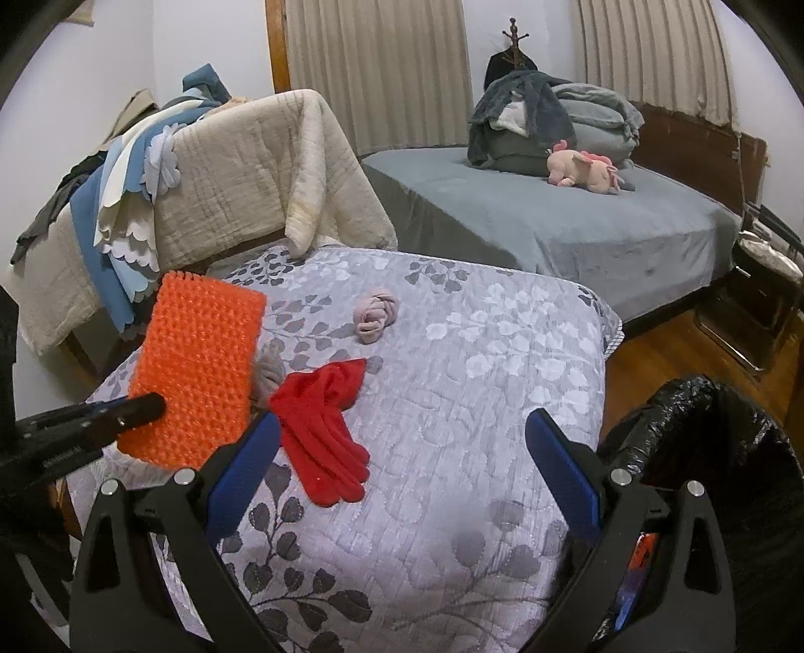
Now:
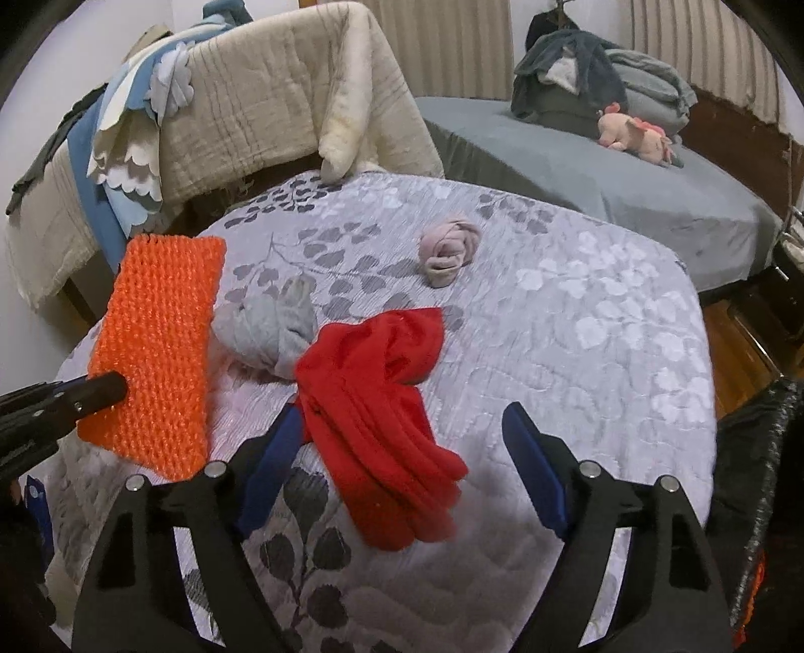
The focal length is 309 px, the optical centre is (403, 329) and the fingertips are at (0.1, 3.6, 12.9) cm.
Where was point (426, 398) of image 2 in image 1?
[351, 417]
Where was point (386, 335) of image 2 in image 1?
[326, 378]
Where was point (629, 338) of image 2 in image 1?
[510, 367]
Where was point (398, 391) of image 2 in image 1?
[331, 412]
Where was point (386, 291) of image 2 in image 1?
[332, 348]
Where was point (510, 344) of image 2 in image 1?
[412, 380]
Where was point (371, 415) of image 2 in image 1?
[312, 425]
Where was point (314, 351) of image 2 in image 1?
[281, 390]
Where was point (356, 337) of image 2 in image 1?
[308, 381]
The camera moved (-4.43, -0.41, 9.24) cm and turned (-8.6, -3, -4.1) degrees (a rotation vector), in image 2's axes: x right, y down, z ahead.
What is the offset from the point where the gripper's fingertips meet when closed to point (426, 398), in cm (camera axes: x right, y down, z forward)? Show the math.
Same point in image 1: (351, 417)
Lens distortion: small
Corrected for the turn = (351, 417) rotated by (8.6, 3, 4.1) degrees = (365, 365)
Parallax in x = 365 - 426 = -61 px
Pixels from centre = 365 - 403 = -38 px
Depth = (focal length × move right - pixels from centre × move ahead) / parallax = (309 × (-4.43) - (-38) × 9.24) / (-61) = (-1368.87 - (-351.12)) / (-61) = -1017.75 / (-61) = 16.7 cm
Right of the camera = (x - centre x) × depth / focal length = (426 - 403) × 16.7 / 309 = 1.2 cm
Down from the camera = (y - centre y) × depth / focal length = (398 - 329) × 16.7 / 309 = 3.7 cm
From the fingertips = (right, down, depth) - fingertips = (1.2, 3.7, 16.7) - (0.1, 3.6, 12.9) = (1.1, 0.1, 3.8) cm
Would closing now pinch that exact spot? no
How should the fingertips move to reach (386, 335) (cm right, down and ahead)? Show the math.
Same point in image 1: (326, 378)
Lens distortion: too large to triangulate
Depth ≈ 16.8 cm
Right of the camera = (x - centre x) × depth / focal length = (386 - 403) × 16.8 / 309 = -0.9 cm
Down from the camera = (y - centre y) × depth / focal length = (335 - 329) × 16.8 / 309 = 0.3 cm
From the fingertips = (right, down, depth) - fingertips = (-0.9, 0.3, 16.8) - (0.1, 3.6, 12.9) = (-1.0, -3.3, 3.9) cm
Would closing now pinch that exact spot? no
